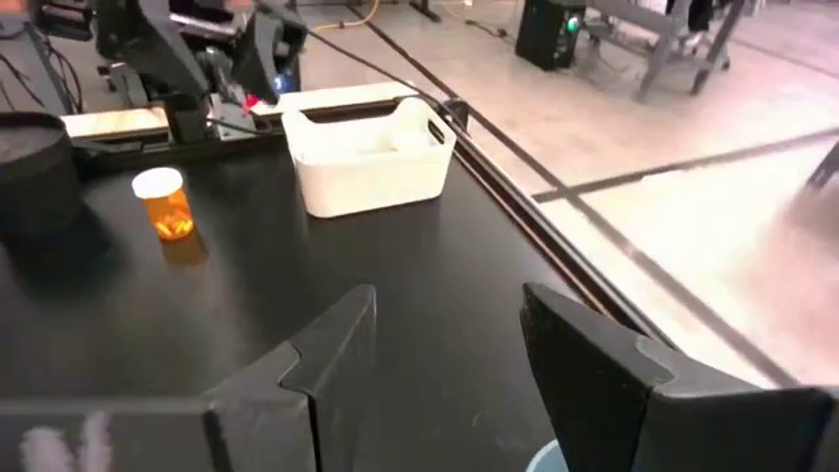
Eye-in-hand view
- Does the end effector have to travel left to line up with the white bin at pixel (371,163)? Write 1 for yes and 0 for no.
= 1
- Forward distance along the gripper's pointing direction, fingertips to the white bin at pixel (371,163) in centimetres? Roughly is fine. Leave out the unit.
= 38
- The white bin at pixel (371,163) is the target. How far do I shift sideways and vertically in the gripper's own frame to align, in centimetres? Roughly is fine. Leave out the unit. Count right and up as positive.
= (-6, -4)
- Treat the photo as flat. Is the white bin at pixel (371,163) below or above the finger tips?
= above
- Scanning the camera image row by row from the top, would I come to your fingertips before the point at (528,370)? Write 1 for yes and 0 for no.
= 1
